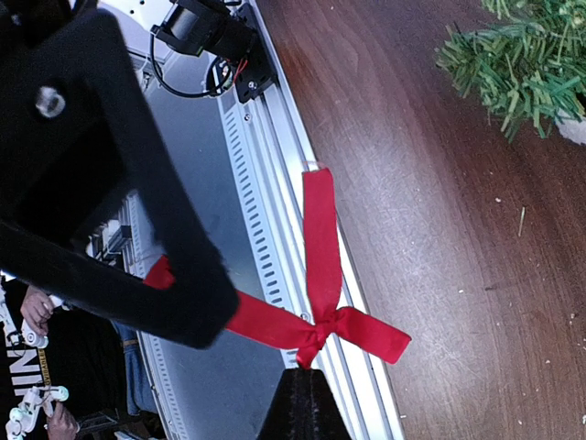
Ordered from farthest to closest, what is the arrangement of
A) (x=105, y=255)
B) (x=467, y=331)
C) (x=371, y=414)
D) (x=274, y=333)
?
(x=105, y=255) > (x=371, y=414) > (x=467, y=331) > (x=274, y=333)

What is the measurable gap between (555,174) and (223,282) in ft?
0.887

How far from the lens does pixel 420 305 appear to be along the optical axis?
0.870 ft

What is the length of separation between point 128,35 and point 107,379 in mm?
924

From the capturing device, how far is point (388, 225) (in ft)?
0.953

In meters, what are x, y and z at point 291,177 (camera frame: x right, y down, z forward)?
(-0.007, -0.048, 0.365)

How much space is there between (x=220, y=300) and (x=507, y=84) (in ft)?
0.429

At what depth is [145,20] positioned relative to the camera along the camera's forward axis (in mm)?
301

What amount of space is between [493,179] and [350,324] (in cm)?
21.2

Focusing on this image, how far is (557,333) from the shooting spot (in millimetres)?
184

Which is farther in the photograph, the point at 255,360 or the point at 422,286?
the point at 255,360

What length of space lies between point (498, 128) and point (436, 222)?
4.08 inches

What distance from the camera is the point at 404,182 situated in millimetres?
282

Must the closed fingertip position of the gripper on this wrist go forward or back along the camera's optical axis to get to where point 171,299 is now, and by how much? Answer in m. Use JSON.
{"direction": "back", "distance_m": 0.035}

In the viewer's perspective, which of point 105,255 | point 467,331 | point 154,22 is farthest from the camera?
point 105,255

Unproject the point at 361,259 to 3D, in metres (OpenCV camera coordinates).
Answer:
(0.064, 0.042, 0.306)

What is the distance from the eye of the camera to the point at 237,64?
42.6cm

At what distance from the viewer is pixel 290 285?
35.6 cm

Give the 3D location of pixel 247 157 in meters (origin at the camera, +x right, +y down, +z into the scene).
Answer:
(-0.068, -0.082, 0.414)

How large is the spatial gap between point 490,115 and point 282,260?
0.897 ft

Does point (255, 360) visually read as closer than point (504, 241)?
No

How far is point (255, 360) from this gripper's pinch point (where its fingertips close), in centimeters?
32.9

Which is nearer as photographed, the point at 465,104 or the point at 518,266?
the point at 518,266

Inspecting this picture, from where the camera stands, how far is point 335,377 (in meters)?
0.311

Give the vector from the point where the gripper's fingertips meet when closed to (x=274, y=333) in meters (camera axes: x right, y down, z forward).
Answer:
(-0.009, -0.019, 0.001)

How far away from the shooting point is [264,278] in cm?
38.2

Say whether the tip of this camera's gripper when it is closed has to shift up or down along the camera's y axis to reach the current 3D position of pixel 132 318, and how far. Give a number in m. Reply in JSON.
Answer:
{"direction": "up", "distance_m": 0.035}
